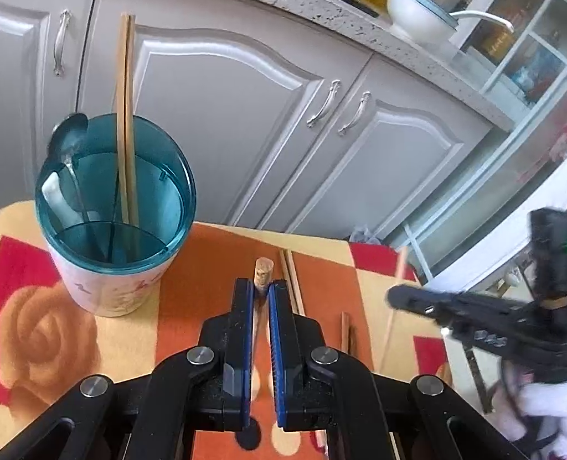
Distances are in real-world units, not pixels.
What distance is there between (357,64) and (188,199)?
16.54 inches

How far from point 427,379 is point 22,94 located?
23.97 inches

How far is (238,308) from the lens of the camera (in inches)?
4.12

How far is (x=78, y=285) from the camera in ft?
0.71

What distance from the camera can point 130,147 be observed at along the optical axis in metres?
0.24

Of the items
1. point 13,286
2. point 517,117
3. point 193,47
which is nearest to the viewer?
point 13,286

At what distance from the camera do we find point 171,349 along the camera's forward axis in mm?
292

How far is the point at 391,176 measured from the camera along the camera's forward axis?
0.80 meters

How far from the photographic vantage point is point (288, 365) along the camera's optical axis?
0.08 metres

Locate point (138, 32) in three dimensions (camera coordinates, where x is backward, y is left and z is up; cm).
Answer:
(-39.0, 20.0, 27.6)

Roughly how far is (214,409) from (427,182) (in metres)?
0.90

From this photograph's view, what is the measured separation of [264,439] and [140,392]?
0.26m

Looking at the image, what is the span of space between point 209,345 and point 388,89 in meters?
0.61

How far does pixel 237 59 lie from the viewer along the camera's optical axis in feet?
1.54

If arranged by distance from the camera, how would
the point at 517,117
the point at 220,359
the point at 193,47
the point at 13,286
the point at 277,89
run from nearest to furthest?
the point at 220,359 → the point at 13,286 → the point at 193,47 → the point at 277,89 → the point at 517,117

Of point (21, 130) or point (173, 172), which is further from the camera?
point (21, 130)

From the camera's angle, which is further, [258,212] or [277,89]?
[258,212]

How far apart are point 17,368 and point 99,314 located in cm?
9.5

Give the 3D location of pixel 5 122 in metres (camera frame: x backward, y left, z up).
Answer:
(-0.423, 0.477, 0.180)

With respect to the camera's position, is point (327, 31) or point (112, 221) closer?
point (112, 221)

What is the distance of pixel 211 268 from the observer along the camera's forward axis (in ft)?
1.20

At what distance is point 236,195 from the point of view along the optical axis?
73.4 cm

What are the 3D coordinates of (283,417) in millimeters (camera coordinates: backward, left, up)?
(-72, -1, -44)
